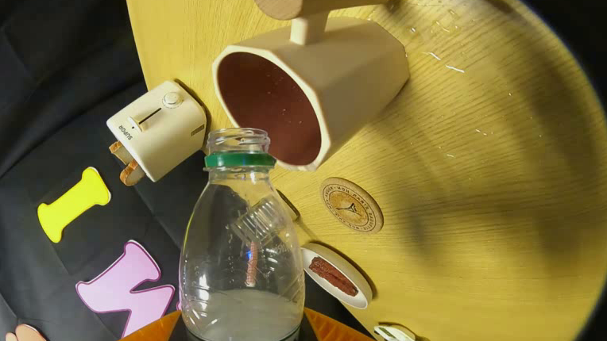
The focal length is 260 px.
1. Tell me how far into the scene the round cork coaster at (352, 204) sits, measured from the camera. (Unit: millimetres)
354 millimeters
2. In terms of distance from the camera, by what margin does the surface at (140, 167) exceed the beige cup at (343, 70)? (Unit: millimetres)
311 millimeters
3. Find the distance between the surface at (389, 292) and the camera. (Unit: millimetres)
450 millimeters
